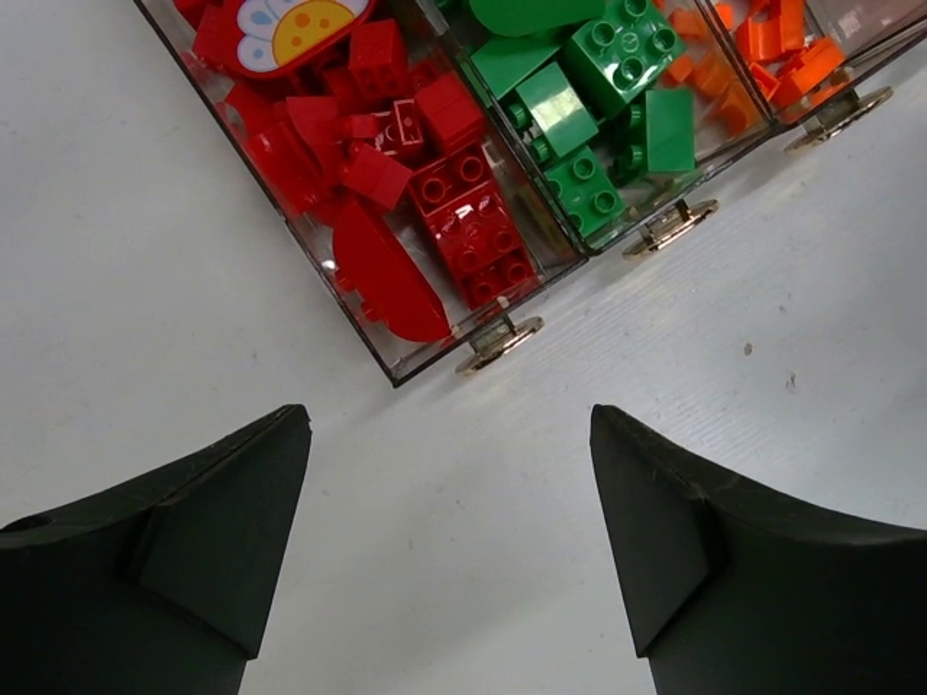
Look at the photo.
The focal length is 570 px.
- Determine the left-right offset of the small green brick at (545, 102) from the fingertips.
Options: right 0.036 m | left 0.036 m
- right 0.036 m
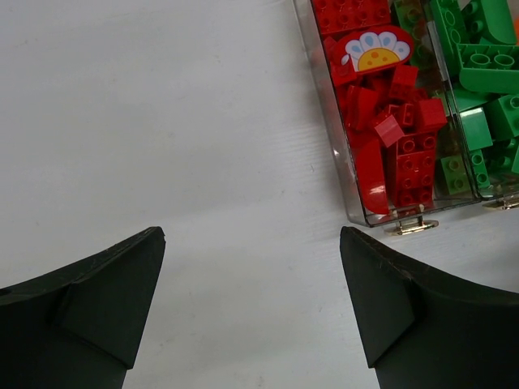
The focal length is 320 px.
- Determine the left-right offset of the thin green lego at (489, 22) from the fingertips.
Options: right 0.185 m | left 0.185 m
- right 0.185 m
